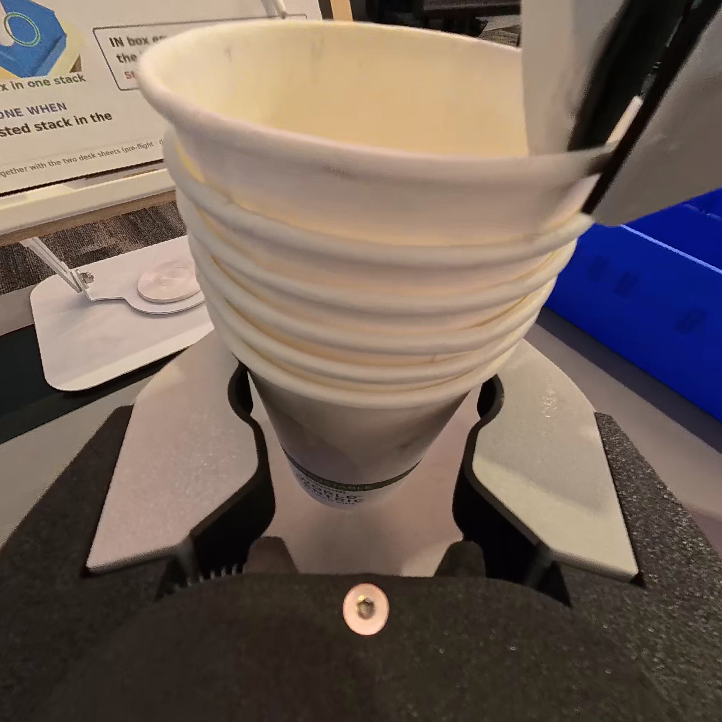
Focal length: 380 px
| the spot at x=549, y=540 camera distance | 2.5 inches. |
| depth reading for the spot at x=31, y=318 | 13.4 inches. |
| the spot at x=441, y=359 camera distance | 2.9 inches. |
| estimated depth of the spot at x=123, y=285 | 14.0 inches. |
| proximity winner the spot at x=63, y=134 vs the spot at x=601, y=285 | The spot at x=63, y=134. |
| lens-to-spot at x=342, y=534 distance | 8.8 inches. |
